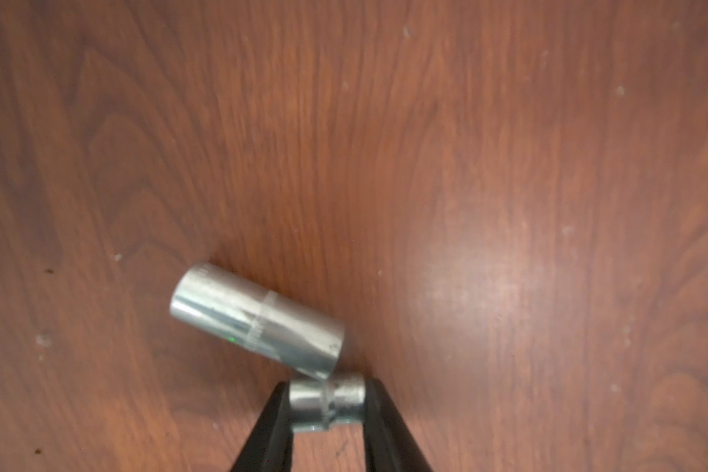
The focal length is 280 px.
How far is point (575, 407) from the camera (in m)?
0.098
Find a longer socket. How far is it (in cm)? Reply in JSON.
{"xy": [256, 320], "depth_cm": 7.7}
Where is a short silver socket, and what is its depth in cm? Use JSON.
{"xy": [329, 406], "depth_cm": 8.4}
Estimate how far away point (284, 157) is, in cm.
7.9
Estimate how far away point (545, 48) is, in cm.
7.0
